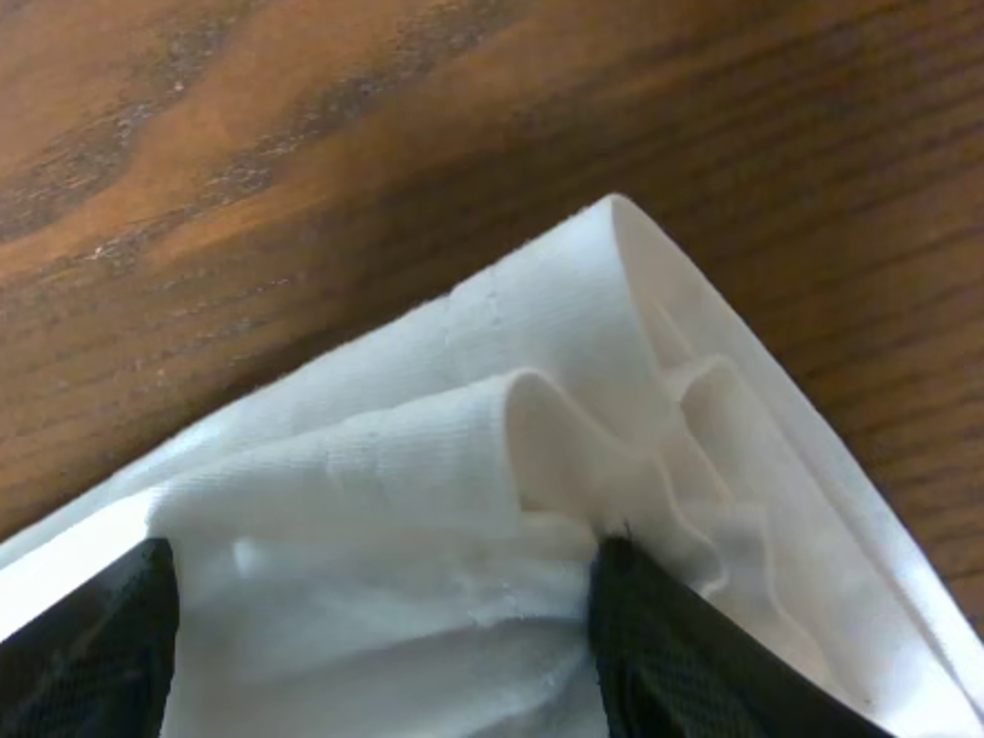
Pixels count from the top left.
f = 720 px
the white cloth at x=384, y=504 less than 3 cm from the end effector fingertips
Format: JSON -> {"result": true}
